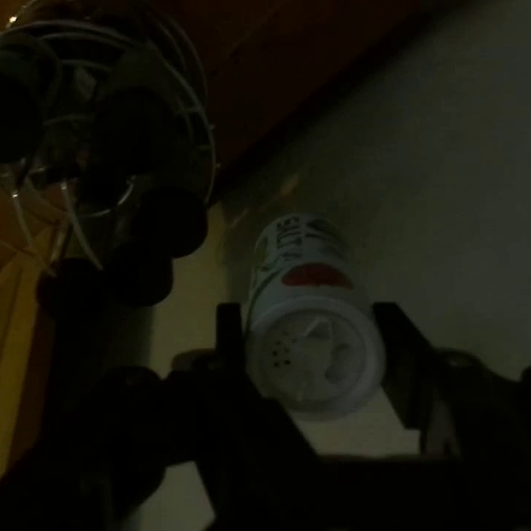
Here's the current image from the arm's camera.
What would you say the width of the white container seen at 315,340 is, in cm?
3.6 centimeters

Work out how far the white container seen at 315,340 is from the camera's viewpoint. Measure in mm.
156 millimeters

